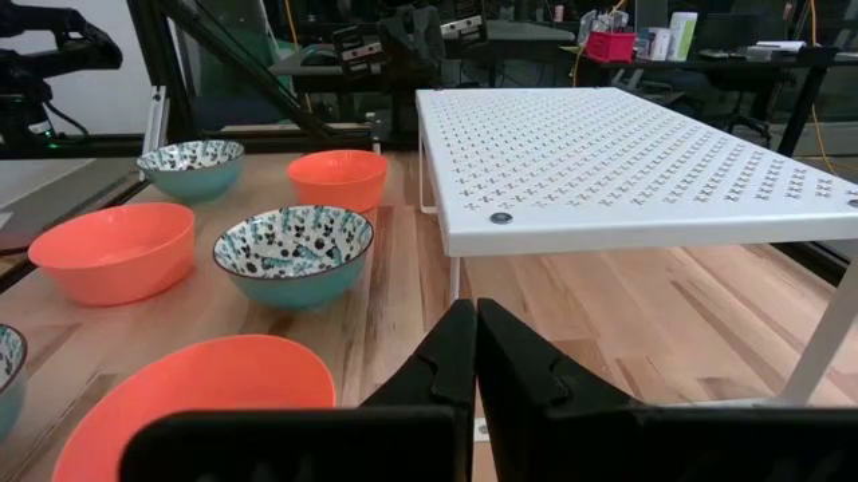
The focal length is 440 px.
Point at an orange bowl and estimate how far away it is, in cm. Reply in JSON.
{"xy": [323, 186], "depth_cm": 47.0}
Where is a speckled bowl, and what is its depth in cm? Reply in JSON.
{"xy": [197, 181], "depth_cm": 50.6}
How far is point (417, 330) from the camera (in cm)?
32.9
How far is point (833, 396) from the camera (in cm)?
27.6
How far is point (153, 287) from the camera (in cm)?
36.0
